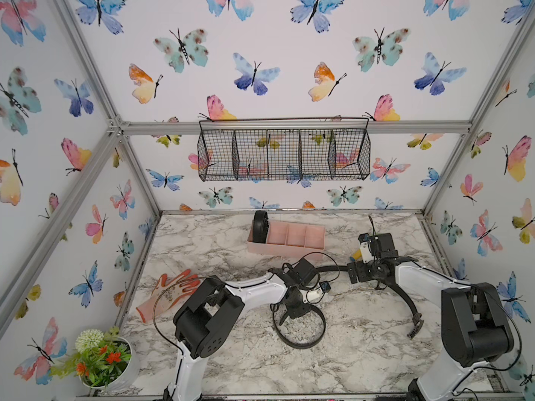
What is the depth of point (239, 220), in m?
1.23
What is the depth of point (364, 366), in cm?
83.5
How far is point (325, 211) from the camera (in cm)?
127.4
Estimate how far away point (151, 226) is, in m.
1.25
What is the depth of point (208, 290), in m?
0.54
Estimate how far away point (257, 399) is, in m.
0.78
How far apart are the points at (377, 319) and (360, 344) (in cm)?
10.4
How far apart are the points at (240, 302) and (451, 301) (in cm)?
37.0
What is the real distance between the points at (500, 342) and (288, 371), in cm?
53.4
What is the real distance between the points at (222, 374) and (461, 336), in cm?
62.4
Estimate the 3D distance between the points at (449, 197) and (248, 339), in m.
0.98
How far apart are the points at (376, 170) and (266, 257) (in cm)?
55.7
